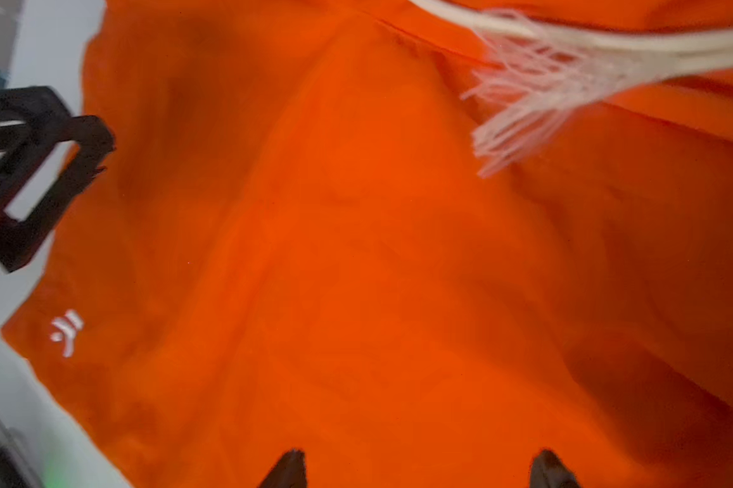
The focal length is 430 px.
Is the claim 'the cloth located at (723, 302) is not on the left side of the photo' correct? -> yes
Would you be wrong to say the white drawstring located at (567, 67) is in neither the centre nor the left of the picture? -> no
